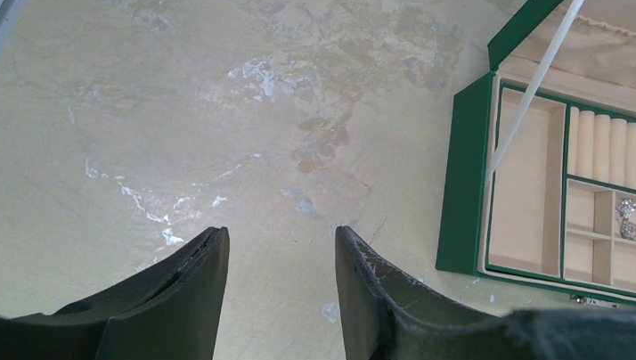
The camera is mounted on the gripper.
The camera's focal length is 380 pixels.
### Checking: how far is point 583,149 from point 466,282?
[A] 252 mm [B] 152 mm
B

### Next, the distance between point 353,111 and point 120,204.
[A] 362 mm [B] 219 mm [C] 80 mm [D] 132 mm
B

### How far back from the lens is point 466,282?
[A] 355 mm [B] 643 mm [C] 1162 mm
A

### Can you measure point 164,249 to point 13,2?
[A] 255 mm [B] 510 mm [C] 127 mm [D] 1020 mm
A

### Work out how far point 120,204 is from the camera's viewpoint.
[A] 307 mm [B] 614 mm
A

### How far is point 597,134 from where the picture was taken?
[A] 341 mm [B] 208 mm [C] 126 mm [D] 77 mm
A

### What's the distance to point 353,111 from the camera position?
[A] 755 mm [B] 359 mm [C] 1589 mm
B

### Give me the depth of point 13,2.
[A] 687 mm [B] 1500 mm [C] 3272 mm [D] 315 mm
D

